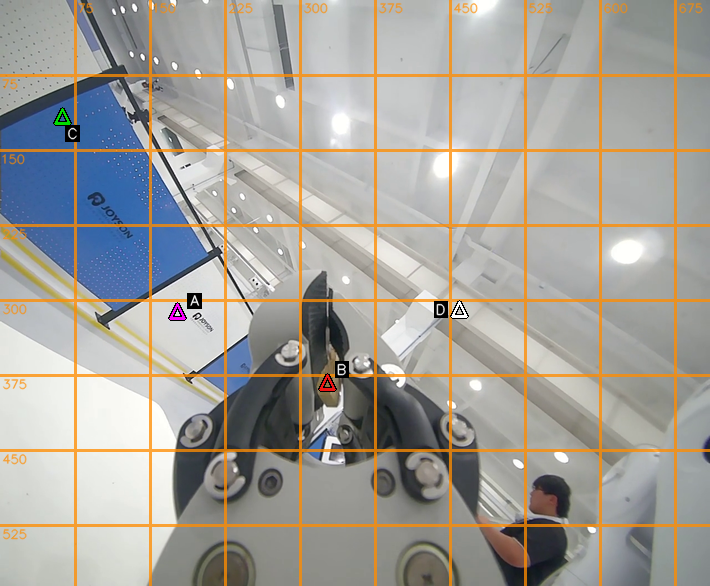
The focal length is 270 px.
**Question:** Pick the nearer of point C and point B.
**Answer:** point B

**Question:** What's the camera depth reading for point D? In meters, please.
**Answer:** around 4.56 m

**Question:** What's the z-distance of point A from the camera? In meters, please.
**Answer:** around 2.07 m

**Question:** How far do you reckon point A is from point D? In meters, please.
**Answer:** around 4.21 m

